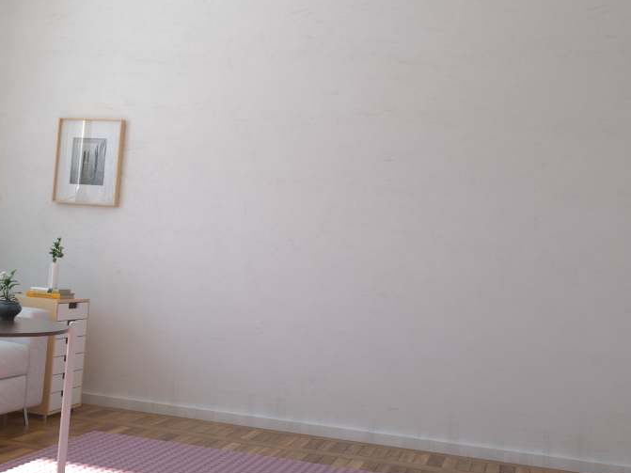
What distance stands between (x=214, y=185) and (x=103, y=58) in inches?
43.0

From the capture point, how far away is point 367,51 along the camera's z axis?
4666mm

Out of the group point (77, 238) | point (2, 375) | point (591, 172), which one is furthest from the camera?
point (77, 238)

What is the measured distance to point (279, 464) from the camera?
386cm

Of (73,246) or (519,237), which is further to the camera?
(73,246)

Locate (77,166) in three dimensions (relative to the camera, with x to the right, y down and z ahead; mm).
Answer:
(-1451, -424, 5019)

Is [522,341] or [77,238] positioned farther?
[77,238]

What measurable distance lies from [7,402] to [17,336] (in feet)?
5.53

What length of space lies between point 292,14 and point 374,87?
2.16ft

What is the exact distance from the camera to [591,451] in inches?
169

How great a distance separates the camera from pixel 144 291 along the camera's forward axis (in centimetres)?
492

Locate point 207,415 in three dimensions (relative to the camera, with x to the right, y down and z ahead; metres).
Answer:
(-0.62, 1.02, 4.77)

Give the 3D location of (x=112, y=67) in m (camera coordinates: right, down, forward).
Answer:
(-1.25, -1.04, 5.05)

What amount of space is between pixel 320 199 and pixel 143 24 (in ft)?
5.10

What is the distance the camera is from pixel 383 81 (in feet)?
15.2

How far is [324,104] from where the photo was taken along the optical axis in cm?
471

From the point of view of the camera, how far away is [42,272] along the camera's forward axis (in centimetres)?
509

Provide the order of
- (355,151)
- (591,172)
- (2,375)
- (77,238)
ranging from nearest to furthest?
(2,375) → (591,172) → (355,151) → (77,238)

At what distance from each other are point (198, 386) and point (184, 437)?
0.55 meters

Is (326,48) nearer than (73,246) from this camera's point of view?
Yes

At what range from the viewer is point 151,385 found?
4.88 m

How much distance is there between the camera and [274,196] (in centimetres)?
476

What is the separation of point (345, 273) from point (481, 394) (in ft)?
3.15
